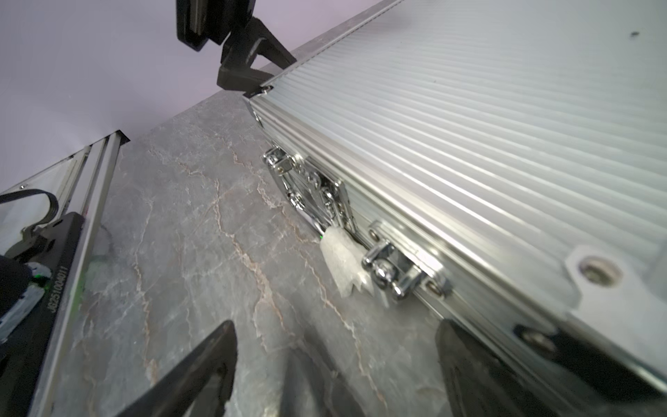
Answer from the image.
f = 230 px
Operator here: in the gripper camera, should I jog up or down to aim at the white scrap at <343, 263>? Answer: up
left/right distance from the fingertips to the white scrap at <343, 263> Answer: right by 0.3 centimetres
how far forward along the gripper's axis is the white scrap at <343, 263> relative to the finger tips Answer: ~2.4 centimetres
